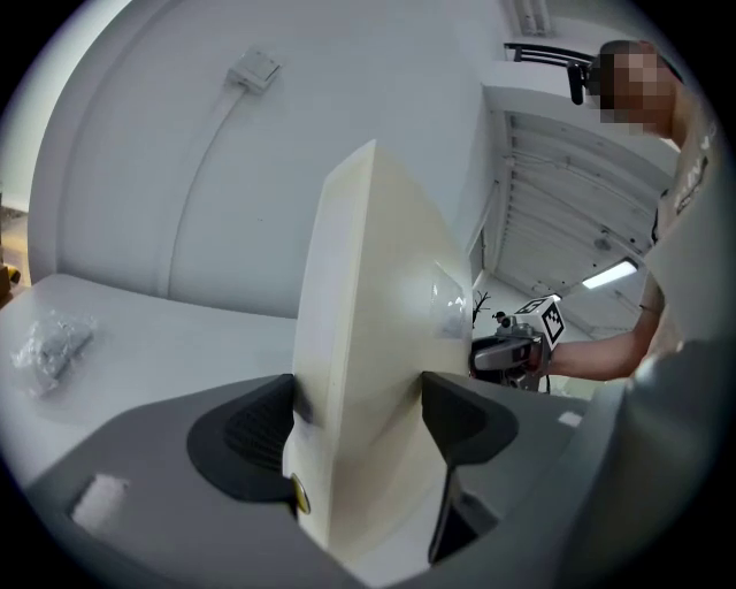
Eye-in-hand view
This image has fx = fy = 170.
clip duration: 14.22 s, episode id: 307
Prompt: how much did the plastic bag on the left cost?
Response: Can't tell from the photo.

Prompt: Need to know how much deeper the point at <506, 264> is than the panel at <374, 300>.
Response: 3.641 meters

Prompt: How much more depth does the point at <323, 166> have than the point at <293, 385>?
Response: 0.303 meters

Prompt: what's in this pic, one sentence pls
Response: A wrist or gripper camera view of two black gripper fingers around a cream-coloured box-like object, with a person holding another device off to the right.

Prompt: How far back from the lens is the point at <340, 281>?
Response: 0.073 meters

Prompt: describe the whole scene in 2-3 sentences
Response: Fisheye view of a white room, with a pale box-shaped object between black gripper fingers in the foreground. A crumpled clear plastic bag lies on a white surface at left, and a white box with a cable is mounted on the wall above. On the right, a person with a pixelated face holds a device with a black-and-white marker on it, under a sloped ceiling with a lit lamp.

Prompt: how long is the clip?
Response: The clip is 14.22 s long.

